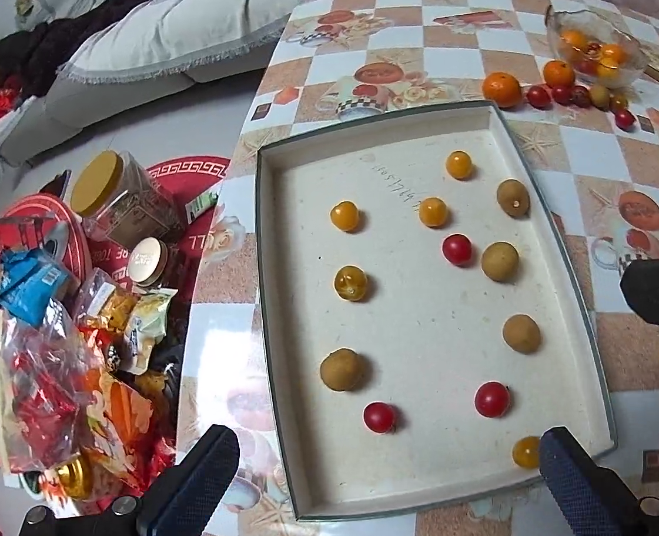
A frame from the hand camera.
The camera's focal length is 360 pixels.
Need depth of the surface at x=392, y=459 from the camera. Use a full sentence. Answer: The z-distance from the camera to the surface at x=392, y=459 is 210mm.
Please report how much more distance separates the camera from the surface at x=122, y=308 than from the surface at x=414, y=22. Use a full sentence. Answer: Relative to the camera, the surface at x=122, y=308 is deeper than the surface at x=414, y=22 by 79mm.
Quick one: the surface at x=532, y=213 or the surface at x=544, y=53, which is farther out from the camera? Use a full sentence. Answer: In terms of distance to the camera, between the surface at x=544, y=53 and the surface at x=532, y=213 the larger belongs to the surface at x=544, y=53.
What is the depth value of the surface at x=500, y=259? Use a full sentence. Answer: In camera coordinates, the surface at x=500, y=259 has a depth of 221mm.
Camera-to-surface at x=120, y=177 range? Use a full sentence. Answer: The surface at x=120, y=177 appears at a camera distance of 458mm.
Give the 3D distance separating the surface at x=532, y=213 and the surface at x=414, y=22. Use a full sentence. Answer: distance from the surface at x=532, y=213 to the surface at x=414, y=22 is roughly 328mm
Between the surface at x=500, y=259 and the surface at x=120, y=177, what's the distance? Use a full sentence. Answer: The segment joining the surface at x=500, y=259 and the surface at x=120, y=177 has a length of 500mm.
